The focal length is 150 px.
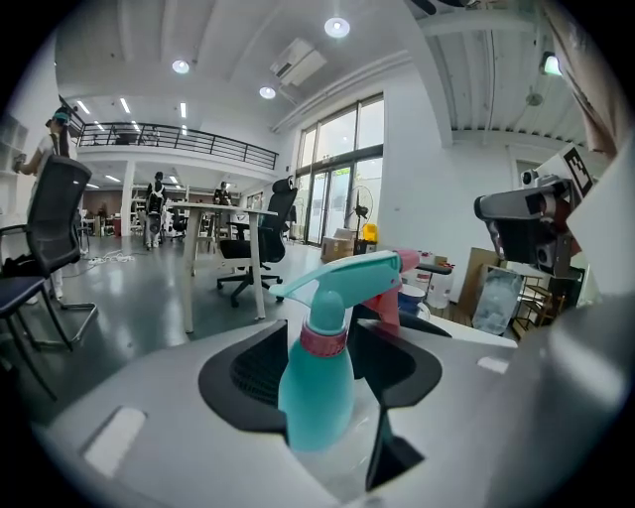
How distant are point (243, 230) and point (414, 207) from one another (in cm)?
262.5

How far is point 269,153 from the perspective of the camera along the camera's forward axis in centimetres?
514.5

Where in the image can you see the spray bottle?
(317, 382)

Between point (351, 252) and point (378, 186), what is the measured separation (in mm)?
1610

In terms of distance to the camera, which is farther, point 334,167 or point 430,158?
point 334,167

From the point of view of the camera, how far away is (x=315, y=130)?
4.353 m

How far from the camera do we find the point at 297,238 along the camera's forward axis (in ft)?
16.461

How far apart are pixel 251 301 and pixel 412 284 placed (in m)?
1.894

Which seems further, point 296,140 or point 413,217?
point 296,140

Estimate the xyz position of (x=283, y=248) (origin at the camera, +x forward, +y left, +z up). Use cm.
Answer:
(128.0, 32.0, 3.2)

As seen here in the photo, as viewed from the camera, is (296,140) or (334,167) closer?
(334,167)

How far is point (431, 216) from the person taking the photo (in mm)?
2112

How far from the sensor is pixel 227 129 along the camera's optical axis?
384.0 centimetres

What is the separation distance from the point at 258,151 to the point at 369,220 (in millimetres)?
4914

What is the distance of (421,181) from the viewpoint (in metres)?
2.156

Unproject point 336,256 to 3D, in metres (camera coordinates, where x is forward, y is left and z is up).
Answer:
(2.891, -0.325, -0.083)

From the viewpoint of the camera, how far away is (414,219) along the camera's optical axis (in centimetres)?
232.1

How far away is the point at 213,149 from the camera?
3.789 metres
